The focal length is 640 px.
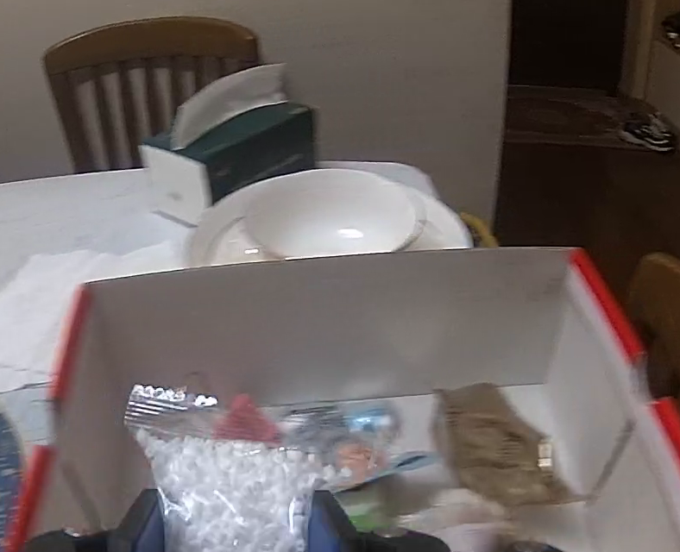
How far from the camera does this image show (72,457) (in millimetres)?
269

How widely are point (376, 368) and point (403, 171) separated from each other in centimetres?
31.6

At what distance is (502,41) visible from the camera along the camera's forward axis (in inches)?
48.90

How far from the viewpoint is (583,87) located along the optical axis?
2.931 m

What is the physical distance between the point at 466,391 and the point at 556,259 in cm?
9.1

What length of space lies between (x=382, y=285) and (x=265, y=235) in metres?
0.106

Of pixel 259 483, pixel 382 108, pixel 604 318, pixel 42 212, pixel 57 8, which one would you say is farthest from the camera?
pixel 382 108

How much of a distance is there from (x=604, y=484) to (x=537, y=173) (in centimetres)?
212.0

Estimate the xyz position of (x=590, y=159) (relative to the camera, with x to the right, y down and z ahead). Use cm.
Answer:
(100.4, -47.5, 240.3)

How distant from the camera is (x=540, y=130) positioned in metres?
2.543

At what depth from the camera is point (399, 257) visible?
344 mm

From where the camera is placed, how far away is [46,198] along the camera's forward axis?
2.078ft

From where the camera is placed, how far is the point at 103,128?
1278 mm

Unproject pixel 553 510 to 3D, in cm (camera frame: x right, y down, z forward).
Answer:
(12.4, 12.7, 33.2)

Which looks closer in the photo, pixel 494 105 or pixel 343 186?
pixel 343 186

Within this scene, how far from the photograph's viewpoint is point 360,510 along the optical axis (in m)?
0.290

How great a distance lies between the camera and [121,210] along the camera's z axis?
606 millimetres

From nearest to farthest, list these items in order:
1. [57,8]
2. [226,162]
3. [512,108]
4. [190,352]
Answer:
[190,352]
[226,162]
[57,8]
[512,108]

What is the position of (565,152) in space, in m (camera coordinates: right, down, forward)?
(0.912, -0.508, 2.447)

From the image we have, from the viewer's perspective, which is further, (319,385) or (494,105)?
(494,105)

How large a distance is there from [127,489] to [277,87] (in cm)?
41.7

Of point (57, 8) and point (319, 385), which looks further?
point (57, 8)

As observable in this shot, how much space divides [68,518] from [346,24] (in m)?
1.141
